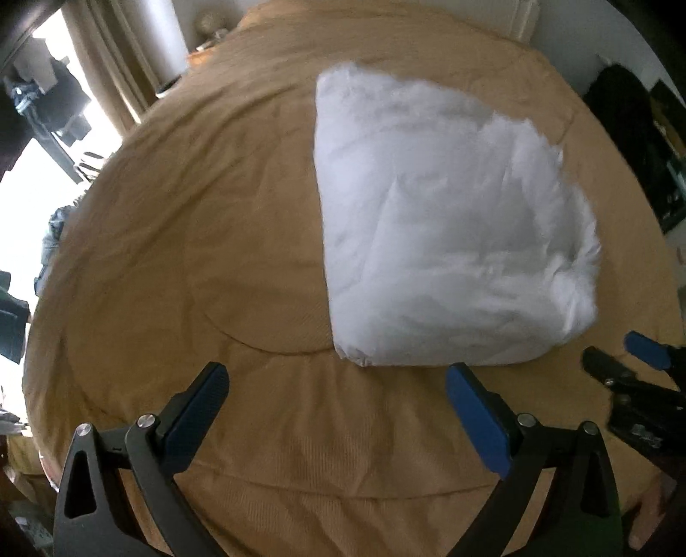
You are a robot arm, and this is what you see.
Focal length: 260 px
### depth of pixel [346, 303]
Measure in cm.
22.2 centimeters

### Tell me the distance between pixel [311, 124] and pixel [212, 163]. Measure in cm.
16.4 centimeters

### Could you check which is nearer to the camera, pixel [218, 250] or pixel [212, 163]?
pixel [218, 250]

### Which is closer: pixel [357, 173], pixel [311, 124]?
pixel [357, 173]

